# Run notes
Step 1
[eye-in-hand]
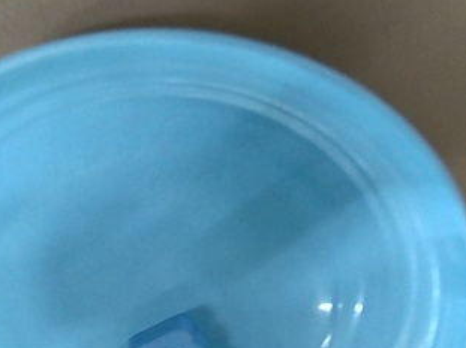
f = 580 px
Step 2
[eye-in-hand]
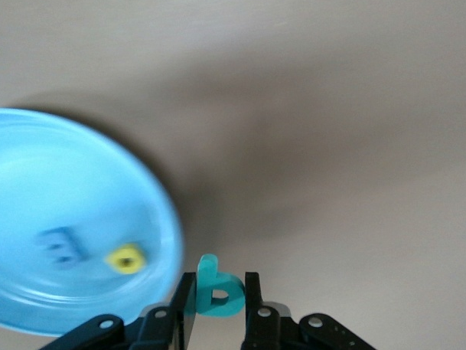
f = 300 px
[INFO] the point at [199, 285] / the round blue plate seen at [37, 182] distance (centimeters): 15.5
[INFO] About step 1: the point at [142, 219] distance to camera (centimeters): 17.8
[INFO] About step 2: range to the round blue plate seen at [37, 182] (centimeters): 22.0
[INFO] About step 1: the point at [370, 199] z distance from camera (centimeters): 17.8
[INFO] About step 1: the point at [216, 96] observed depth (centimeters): 16.0
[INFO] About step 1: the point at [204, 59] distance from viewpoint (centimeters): 14.6
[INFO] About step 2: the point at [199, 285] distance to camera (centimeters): 14.9
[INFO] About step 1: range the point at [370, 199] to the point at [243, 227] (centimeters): 4.0
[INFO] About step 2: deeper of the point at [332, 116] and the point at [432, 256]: point at [432, 256]
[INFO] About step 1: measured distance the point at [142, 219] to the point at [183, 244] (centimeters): 1.6
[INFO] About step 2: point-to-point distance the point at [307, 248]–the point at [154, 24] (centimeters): 20.9
